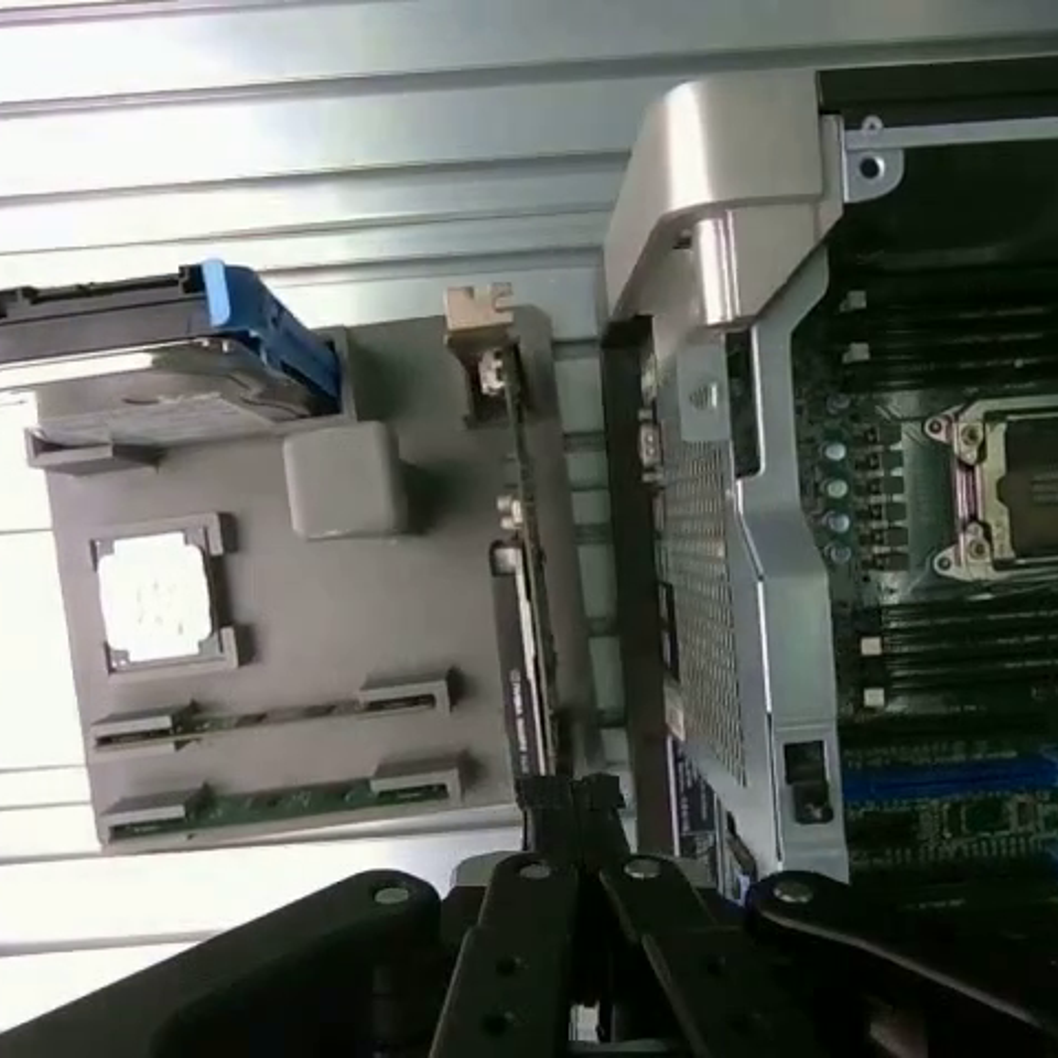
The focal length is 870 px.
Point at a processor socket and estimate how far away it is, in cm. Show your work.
Position in the image: (1052, 472)
Edge pixels: (1044, 395), (1055, 571)
Size in the image = sqrt((1055 - 1044)^2 + (571 - 395)^2) = 176 px
True size ≈ 7.3 cm
Depth = focal length * true size / size in the image = 870 * 7.3 / 176 = 36.1 cm
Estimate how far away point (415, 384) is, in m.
0.363
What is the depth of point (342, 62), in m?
0.369
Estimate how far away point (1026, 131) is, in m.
0.208
